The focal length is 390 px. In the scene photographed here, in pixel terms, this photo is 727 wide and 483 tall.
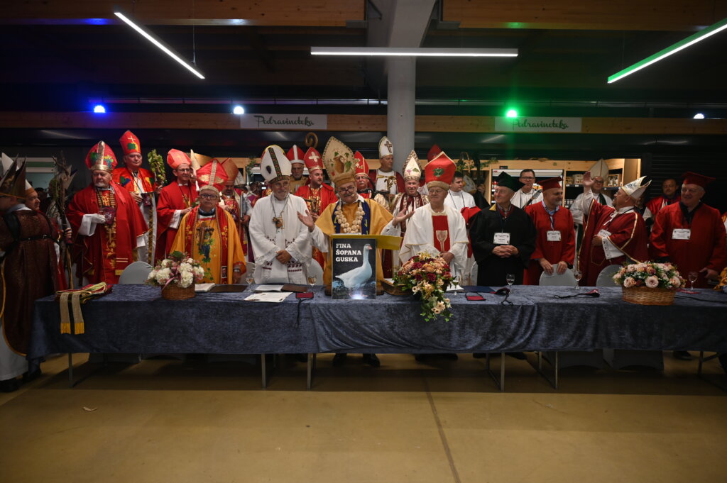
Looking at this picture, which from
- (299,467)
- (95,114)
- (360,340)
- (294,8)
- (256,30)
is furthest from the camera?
(95,114)

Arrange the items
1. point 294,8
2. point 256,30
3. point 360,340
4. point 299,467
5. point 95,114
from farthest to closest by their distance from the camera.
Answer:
point 95,114
point 256,30
point 294,8
point 360,340
point 299,467

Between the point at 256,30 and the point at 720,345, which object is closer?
the point at 720,345

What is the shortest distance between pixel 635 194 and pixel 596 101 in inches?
253

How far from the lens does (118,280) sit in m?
4.95

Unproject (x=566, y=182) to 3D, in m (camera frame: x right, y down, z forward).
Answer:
(4.88, -1.41, 9.39)

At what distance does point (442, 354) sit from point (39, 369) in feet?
12.3

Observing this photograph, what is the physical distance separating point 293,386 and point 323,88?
27.1 ft

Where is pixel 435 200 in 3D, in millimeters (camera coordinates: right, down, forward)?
(712, -407, 3865)

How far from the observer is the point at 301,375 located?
355 cm

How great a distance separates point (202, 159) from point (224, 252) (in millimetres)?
3102

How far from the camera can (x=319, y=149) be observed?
9.70m

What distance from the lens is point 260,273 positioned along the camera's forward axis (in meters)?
4.01

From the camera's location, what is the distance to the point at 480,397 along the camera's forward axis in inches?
125

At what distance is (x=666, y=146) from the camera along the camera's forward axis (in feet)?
30.5

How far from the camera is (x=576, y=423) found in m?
2.81

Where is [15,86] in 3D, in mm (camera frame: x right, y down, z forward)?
(-8583, -3832, 9641)

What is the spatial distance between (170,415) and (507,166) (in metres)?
8.57

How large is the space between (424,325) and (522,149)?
25.8ft

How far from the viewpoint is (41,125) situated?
364 inches

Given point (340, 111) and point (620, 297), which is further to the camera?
point (340, 111)

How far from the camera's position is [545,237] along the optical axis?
4.54 metres

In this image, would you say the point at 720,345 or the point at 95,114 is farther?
the point at 95,114
